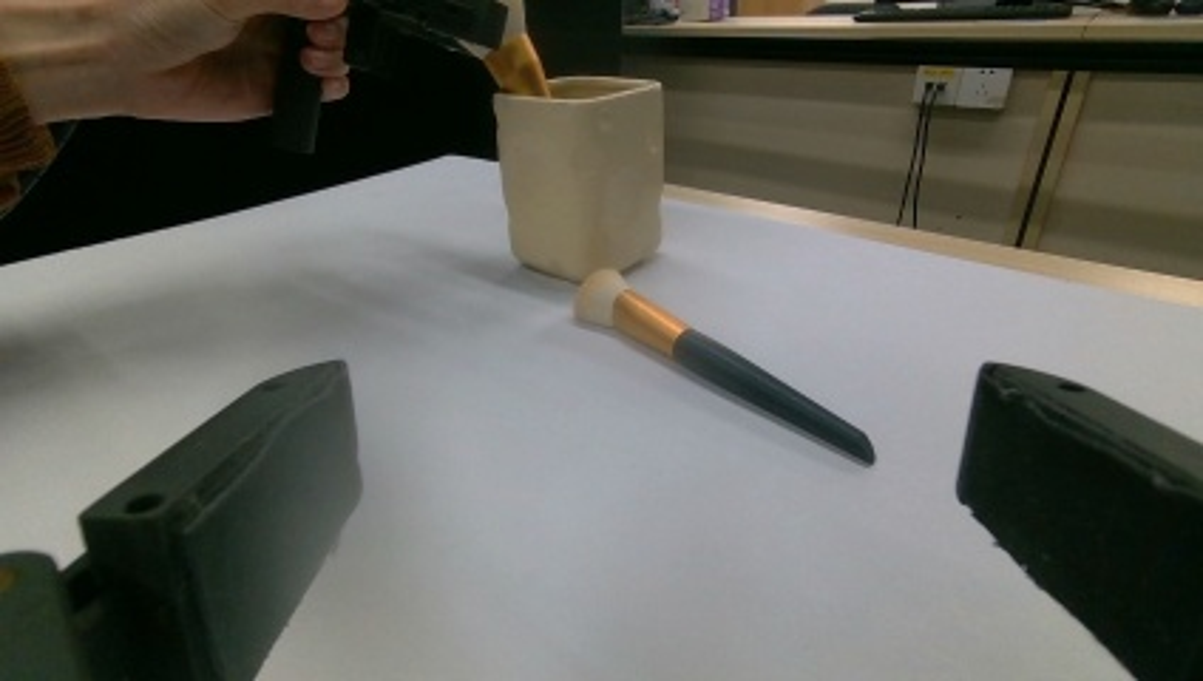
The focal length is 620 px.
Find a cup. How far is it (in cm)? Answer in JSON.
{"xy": [577, 134], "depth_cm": 32.6}
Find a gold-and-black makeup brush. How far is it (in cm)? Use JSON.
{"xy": [611, 305], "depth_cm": 31.8}
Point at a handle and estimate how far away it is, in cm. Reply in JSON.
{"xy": [299, 86], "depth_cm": 34.8}
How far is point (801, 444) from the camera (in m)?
0.24
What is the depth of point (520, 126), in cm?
34.7
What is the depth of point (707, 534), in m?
0.20
